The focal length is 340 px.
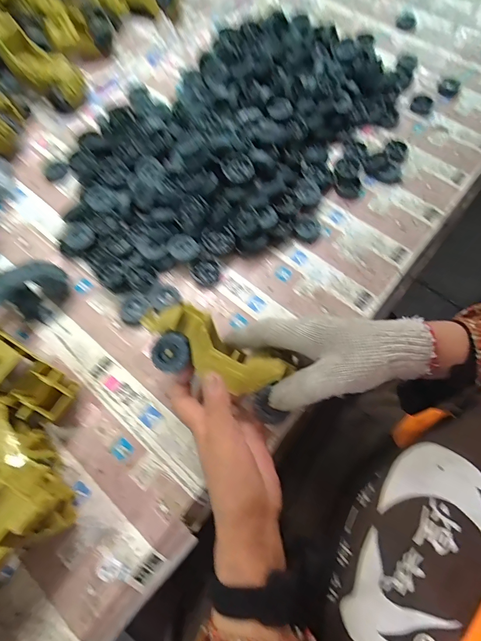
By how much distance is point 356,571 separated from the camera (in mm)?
299

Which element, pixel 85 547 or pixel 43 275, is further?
pixel 43 275

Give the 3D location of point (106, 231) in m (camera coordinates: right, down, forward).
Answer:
(-0.182, -0.120, 0.462)

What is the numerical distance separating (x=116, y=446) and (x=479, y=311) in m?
0.408

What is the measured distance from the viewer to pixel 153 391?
0.402 metres

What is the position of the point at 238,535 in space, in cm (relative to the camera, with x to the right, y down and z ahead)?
(-0.1, 16.2, 25.7)

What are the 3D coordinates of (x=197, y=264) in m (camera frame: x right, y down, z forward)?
(-0.058, -0.076, 0.461)

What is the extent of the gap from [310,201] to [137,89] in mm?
372

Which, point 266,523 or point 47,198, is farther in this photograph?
point 47,198

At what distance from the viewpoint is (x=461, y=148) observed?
0.553 m

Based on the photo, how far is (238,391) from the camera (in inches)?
13.03

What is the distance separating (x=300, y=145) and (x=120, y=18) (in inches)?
18.26

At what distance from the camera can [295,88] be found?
1.714 feet

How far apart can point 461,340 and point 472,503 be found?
13.6 cm

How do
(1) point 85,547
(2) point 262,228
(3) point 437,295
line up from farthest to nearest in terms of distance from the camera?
(3) point 437,295, (2) point 262,228, (1) point 85,547

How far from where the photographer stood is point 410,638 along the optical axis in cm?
21.1

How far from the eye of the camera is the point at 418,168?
0.534 meters

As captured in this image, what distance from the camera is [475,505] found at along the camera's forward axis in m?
0.253

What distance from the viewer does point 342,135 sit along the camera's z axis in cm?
55.0

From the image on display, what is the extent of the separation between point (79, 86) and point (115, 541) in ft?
2.150

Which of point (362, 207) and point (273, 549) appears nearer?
point (273, 549)

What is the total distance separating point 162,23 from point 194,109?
0.277m

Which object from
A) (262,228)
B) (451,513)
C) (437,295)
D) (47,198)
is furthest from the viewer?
(437,295)
